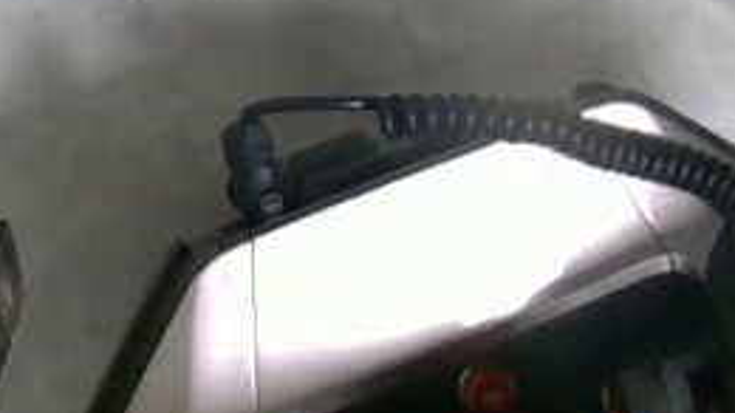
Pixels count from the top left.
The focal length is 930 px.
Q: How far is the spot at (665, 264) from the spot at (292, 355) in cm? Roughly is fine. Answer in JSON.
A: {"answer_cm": 20}
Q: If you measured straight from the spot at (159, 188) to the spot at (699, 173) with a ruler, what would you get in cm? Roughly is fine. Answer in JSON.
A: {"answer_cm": 35}
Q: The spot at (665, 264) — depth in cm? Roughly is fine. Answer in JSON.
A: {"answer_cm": 50}
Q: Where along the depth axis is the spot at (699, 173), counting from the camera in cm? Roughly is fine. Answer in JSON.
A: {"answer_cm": 49}
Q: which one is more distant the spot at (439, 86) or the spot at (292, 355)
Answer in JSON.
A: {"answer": "spot at (439, 86)"}
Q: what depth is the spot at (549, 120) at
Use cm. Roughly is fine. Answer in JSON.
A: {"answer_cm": 46}
